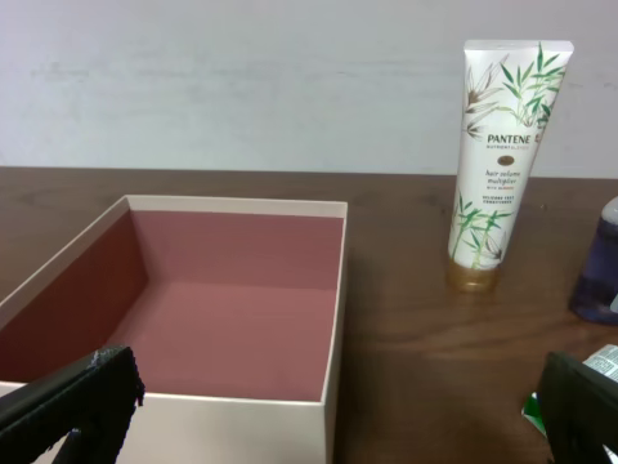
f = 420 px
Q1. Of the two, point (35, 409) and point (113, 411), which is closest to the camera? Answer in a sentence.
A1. The closer one is point (35, 409).

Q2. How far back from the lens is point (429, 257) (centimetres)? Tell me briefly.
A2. 42.5cm from the camera.

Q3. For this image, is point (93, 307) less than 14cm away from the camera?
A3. no

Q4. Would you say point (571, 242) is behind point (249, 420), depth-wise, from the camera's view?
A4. yes

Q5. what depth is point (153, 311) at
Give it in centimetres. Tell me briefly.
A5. 36.5cm or so.

